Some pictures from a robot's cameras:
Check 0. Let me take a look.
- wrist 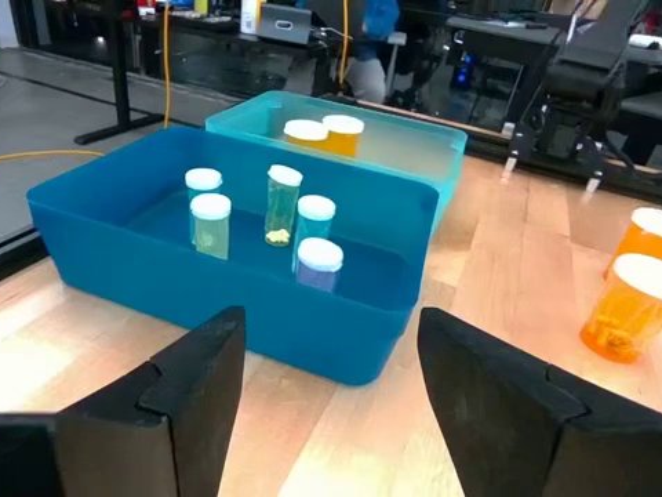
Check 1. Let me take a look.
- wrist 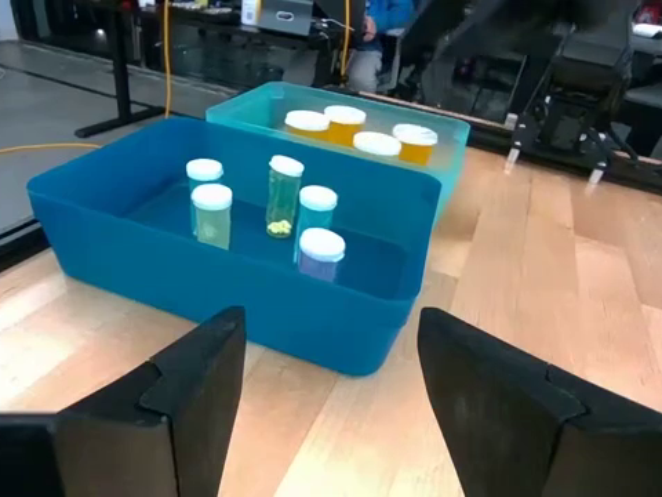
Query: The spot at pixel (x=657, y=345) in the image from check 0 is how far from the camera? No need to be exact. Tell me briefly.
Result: Looks like 35 cm.
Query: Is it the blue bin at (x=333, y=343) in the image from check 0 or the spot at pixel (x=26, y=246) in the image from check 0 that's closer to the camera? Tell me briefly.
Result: The closer one is the blue bin at (x=333, y=343) in the image from check 0.
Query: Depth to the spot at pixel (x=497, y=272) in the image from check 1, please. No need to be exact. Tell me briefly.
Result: 39 cm, roughly.
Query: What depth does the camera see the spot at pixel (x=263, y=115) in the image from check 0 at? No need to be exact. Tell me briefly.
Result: About 54 cm from the camera.
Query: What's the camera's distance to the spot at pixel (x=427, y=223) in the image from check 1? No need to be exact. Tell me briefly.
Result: 36 cm or so.
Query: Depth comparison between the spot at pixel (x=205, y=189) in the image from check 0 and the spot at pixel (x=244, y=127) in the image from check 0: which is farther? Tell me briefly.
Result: My answer is the spot at pixel (x=244, y=127) in the image from check 0.
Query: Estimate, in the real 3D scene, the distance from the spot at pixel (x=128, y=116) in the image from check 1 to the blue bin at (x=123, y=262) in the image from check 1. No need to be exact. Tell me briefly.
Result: The distance is about 222 cm.
